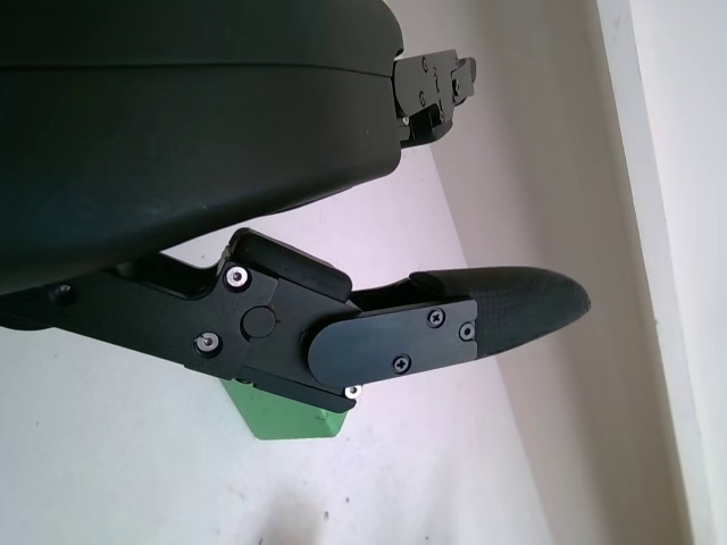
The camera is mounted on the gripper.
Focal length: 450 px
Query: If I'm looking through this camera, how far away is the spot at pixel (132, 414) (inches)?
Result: 6.5
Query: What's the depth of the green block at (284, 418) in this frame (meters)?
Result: 0.197
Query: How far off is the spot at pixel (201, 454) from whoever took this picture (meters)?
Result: 0.187
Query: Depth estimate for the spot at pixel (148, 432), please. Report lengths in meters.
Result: 0.170
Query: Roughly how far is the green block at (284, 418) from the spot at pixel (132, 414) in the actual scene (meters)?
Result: 0.062
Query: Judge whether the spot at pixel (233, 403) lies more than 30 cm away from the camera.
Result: No
